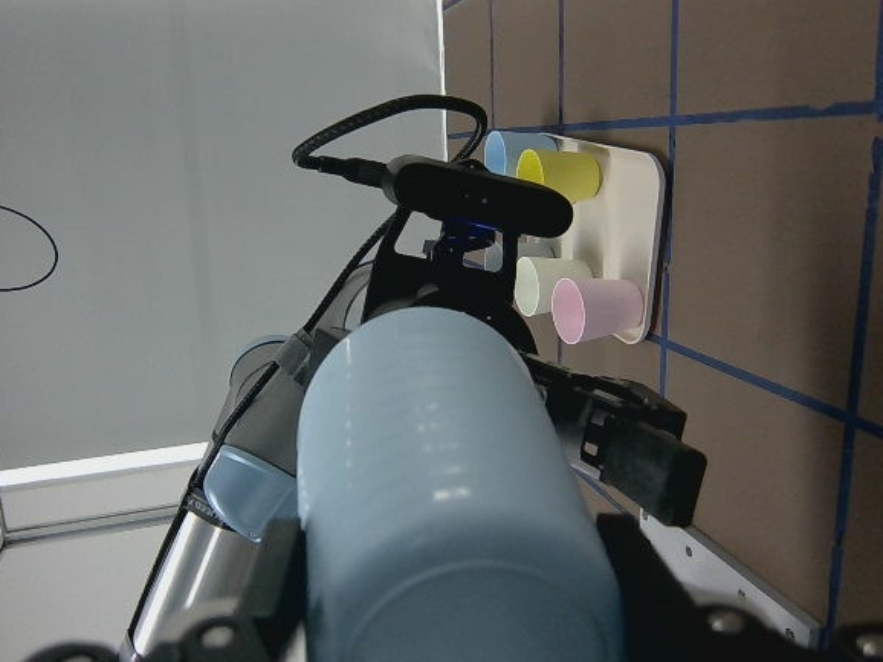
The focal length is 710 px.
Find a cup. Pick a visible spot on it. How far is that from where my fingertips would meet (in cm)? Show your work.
Where the fingertips would meet: pixel (449, 551), depth ≈ 16.0 cm
Cup: pixel (593, 309), depth ≈ 78.9 cm
Ahead = object depth - fingertip depth = 78.9 - 16.0 = 62.9 cm
Right of the fingertips ≈ 20.6 cm
Down from the fingertips ≈ -4.2 cm
Total distance = √(ahead² + right² + down²) = √(62.9² + 20.6² + (-4.2)²) = 66.3 cm
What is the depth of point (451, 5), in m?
1.320
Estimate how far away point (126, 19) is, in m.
1.933
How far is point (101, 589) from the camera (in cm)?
124.4
